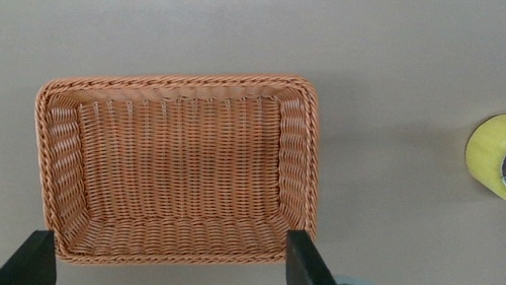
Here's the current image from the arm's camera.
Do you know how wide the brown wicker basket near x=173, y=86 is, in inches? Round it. 9 in.
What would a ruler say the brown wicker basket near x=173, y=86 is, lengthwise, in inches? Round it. 13 in.
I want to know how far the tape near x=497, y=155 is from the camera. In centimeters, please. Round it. 49 cm.
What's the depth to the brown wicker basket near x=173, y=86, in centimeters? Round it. 47 cm.
